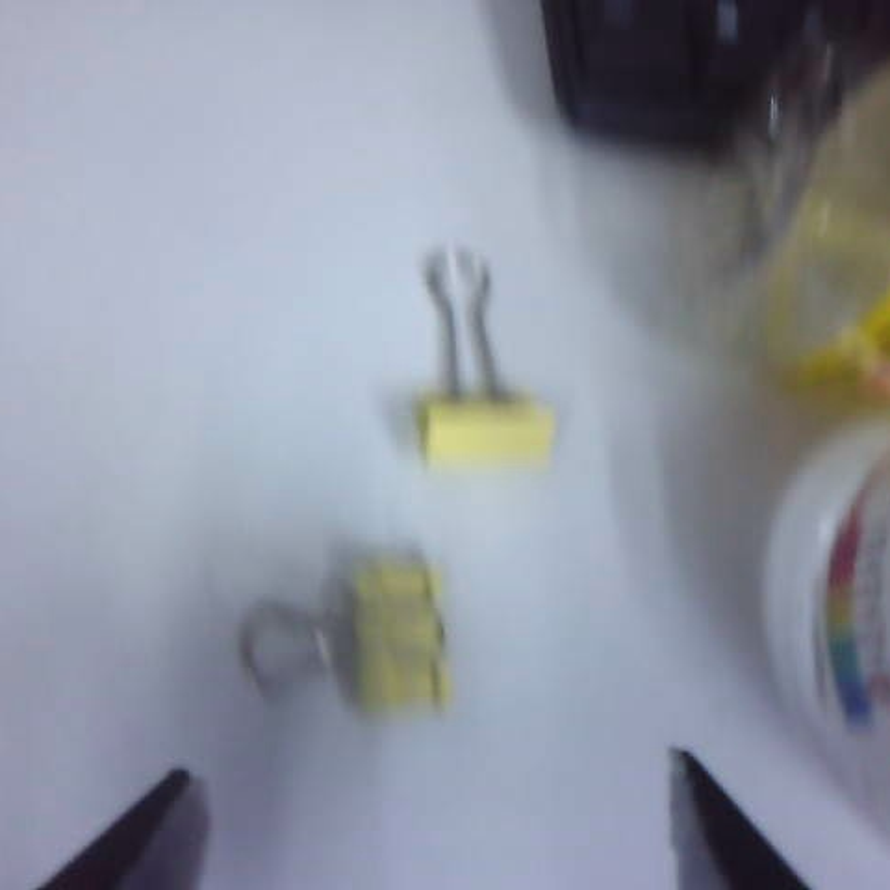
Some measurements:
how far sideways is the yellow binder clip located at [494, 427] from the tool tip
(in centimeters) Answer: 0.4 cm right.
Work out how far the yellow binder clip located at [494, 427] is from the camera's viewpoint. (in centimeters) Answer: Approximately 16.6 cm.
